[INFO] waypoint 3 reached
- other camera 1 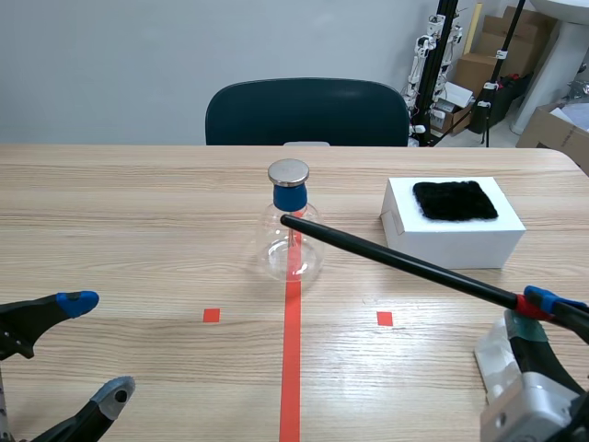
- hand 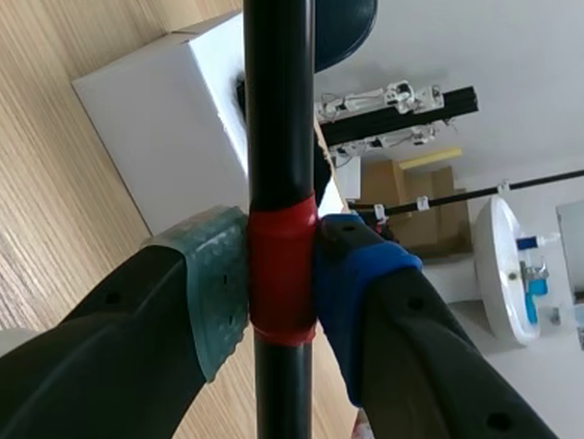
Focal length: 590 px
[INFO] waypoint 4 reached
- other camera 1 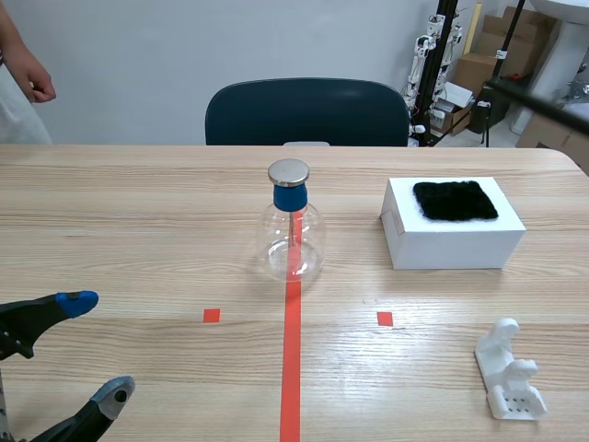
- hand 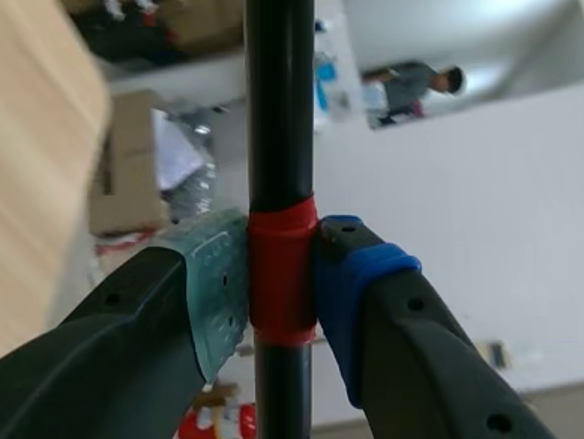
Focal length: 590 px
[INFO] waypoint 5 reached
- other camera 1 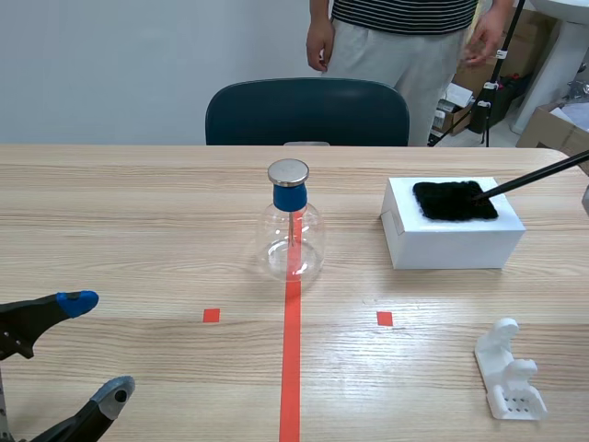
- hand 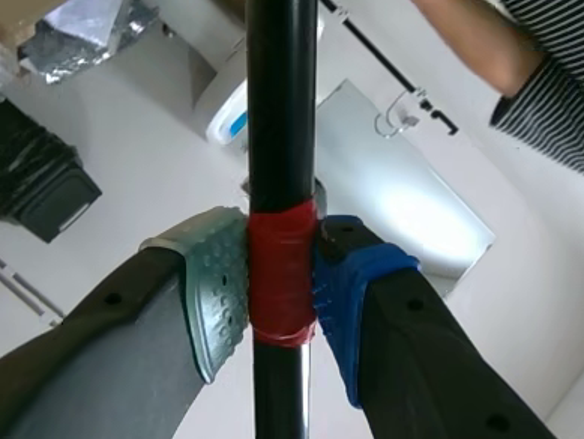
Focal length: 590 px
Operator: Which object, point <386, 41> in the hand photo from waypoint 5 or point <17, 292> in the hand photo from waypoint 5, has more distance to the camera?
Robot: point <386, 41> in the hand photo from waypoint 5
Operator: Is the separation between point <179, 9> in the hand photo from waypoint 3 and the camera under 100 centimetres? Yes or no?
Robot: yes
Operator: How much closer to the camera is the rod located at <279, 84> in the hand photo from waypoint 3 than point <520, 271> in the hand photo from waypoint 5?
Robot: 234 centimetres
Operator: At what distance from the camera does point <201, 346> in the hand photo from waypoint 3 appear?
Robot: 11 centimetres
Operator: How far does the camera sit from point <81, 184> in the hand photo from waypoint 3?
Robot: 32 centimetres
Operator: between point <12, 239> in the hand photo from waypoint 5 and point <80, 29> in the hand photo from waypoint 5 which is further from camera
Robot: point <12, 239> in the hand photo from waypoint 5
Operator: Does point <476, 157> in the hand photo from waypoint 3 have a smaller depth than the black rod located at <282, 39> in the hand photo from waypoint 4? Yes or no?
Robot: no
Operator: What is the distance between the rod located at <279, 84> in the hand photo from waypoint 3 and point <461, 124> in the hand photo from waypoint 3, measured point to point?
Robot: 231 centimetres
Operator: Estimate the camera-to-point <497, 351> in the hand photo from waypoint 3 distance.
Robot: 237 centimetres
